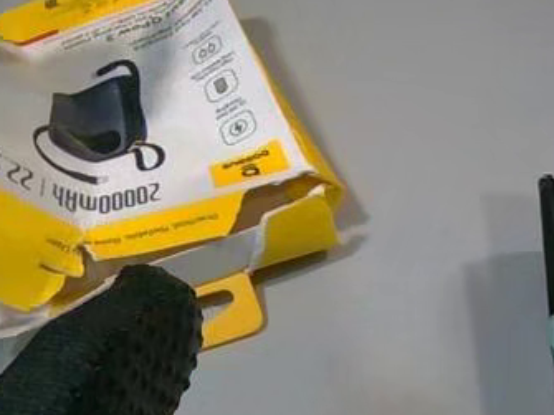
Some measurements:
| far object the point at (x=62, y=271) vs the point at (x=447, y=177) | The point at (x=447, y=177). |
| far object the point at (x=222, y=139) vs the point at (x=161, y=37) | The point at (x=161, y=37). |
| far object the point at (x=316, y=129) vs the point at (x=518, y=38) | The point at (x=518, y=38). |
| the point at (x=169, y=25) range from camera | 11.4 inches. |
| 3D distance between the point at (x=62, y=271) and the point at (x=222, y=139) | 2.8 inches. |
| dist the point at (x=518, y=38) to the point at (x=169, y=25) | 6.5 inches. |
